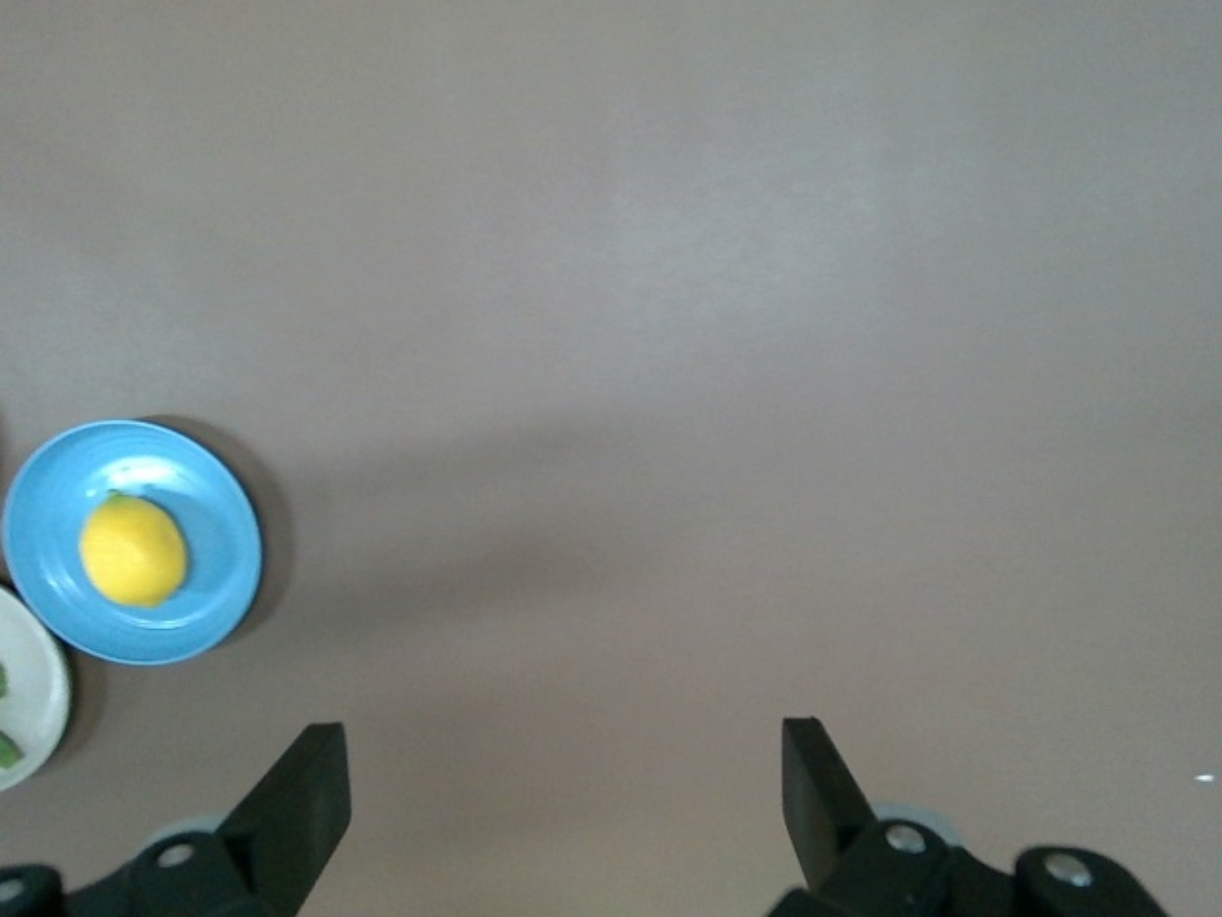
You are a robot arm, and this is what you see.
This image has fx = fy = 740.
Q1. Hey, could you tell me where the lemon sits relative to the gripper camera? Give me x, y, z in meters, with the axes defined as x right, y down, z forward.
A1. -0.350, 0.066, 0.535

